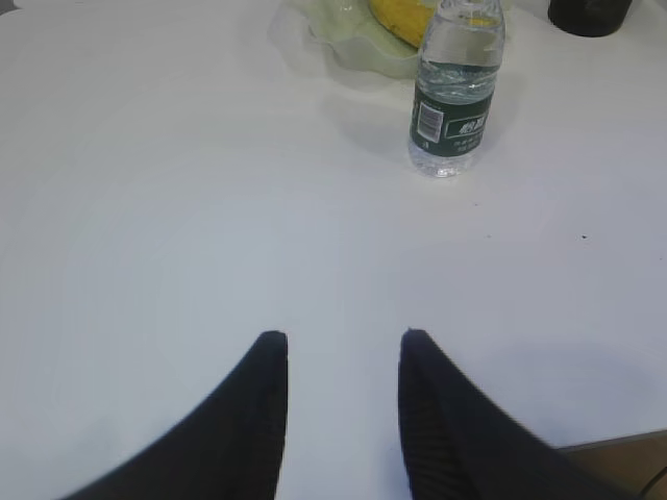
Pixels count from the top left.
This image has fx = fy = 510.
the spot at pixel (270, 197) depth from viewpoint:
43.5cm.
line length the spot at pixel (218, 42) to the spot at pixel (471, 407):
55.7cm.
the spot at pixel (471, 407)/the spot at pixel (396, 456) farther from lens:
The spot at pixel (396, 456).
nearer to lens (the spot at pixel (218, 42) / the spot at pixel (192, 469)):
The spot at pixel (192, 469).
